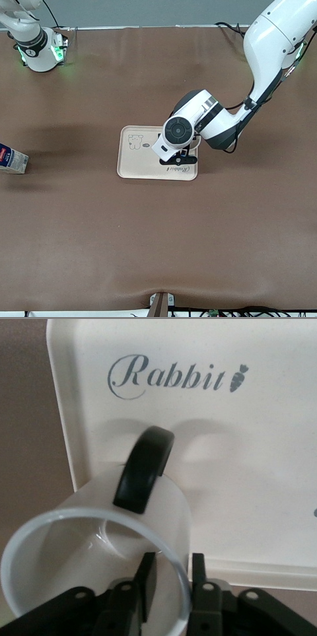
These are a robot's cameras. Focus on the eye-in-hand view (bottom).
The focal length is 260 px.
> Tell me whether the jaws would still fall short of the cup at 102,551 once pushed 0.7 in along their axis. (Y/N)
Y.
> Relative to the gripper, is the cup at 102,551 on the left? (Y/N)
Y.
